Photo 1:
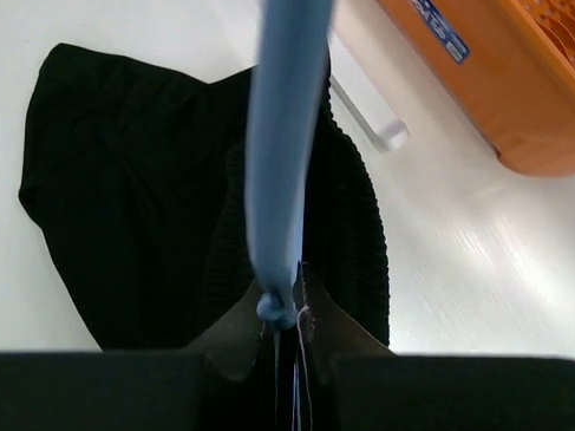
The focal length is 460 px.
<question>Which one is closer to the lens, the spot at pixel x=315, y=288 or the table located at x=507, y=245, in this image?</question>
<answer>The spot at pixel x=315, y=288</answer>
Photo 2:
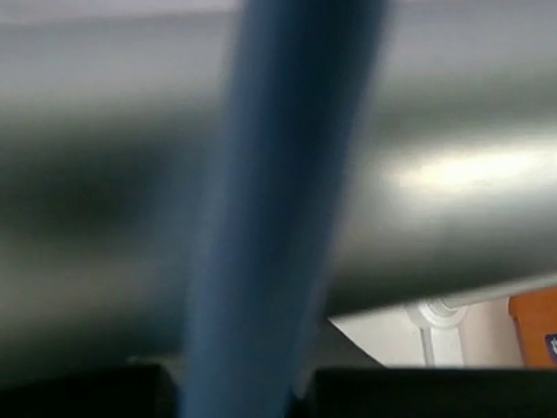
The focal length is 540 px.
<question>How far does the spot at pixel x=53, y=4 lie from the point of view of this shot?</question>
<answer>527 mm</answer>
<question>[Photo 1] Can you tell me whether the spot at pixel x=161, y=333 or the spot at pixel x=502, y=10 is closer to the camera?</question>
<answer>The spot at pixel x=502, y=10</answer>
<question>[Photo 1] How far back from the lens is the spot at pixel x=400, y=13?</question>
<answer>459 mm</answer>
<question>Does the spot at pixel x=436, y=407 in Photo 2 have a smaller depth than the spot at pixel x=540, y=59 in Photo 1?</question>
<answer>Yep</answer>
